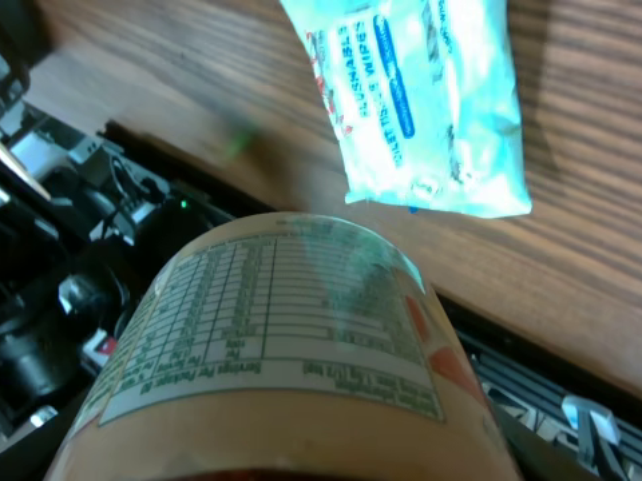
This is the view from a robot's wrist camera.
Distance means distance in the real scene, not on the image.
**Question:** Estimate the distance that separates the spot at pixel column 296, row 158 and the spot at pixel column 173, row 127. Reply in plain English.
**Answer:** Straight line: 13.8 cm.

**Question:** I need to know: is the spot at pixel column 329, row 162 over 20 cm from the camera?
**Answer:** Yes

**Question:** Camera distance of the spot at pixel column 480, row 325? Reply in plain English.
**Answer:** The camera is 31.8 cm from the spot at pixel column 480, row 325.

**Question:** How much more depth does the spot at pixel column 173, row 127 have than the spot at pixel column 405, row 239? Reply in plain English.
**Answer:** Estimated 7.1 cm.

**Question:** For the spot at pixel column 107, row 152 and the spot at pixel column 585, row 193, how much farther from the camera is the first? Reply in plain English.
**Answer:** Roughly 27.0 cm.

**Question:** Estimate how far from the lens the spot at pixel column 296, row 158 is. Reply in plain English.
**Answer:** Estimated at 29.5 cm.

